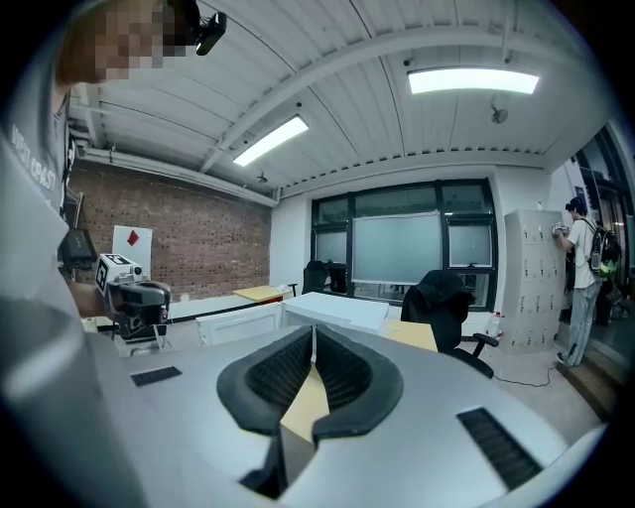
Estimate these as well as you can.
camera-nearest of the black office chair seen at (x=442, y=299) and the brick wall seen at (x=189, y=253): The black office chair.
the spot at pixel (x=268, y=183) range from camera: 3.3 m.
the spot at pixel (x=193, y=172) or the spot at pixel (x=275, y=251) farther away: The spot at pixel (x=275, y=251).
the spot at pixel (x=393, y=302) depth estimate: 2.6 m.
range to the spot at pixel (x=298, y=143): 2.0 m.
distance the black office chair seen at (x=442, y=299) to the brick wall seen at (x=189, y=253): 3.6 m.
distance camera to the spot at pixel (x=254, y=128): 1.6 m.
